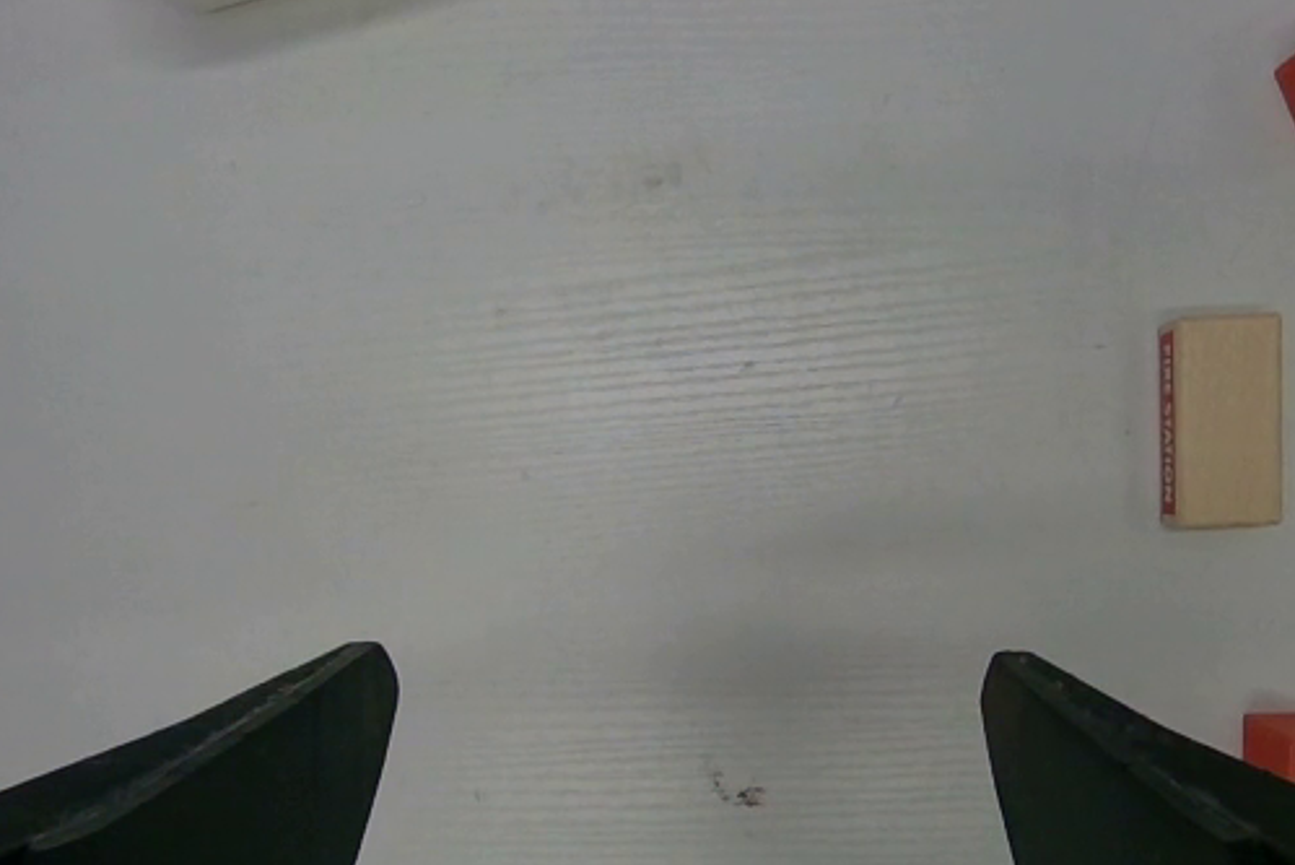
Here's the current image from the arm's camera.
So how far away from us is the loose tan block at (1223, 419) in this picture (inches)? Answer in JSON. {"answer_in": 11.2}
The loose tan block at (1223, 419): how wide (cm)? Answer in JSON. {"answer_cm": 3.2}
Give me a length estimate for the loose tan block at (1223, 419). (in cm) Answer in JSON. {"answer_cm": 6.0}
